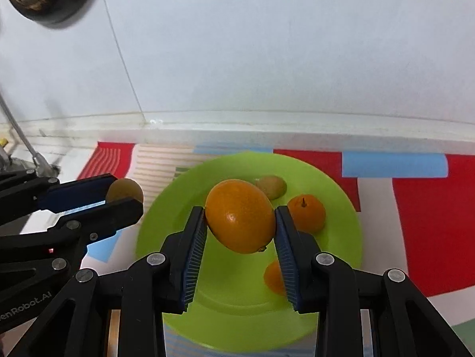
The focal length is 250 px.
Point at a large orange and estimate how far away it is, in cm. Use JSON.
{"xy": [239, 213], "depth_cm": 10.3}
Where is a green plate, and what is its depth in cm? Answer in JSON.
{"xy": [235, 312], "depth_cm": 17.2}
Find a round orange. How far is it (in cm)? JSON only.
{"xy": [307, 211], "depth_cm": 20.8}
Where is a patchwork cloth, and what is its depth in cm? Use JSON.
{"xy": [425, 227], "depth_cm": 20.0}
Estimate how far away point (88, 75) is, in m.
0.307
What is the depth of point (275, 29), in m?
0.224
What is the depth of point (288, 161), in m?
0.280
